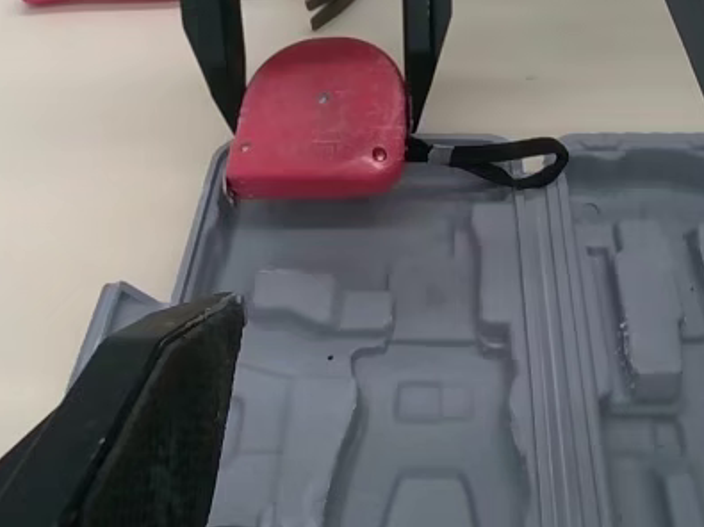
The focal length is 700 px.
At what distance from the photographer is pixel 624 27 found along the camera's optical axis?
32.0 cm

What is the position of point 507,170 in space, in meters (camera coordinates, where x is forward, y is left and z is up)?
(0.257, -0.058, 0.035)

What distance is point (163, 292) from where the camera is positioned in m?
0.26

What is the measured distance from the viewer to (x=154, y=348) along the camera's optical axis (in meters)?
0.08

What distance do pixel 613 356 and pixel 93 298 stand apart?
0.18m

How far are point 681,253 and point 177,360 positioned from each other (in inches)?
8.16

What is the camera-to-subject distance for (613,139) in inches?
10.09

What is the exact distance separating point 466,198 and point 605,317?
71 millimetres

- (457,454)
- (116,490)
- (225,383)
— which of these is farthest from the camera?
(457,454)

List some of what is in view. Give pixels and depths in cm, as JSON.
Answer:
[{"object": "red tape measure", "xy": [316, 125], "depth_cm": 22.9}]

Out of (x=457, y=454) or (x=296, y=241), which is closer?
(x=457, y=454)

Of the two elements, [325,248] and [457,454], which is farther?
[325,248]

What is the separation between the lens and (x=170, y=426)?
0.248 feet

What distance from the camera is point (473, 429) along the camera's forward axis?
21.2cm

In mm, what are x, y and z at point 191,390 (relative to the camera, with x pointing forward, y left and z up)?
(82, 18, -14)

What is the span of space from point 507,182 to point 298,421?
0.11 metres

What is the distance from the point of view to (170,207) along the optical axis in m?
0.28

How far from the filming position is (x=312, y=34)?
34.2 cm
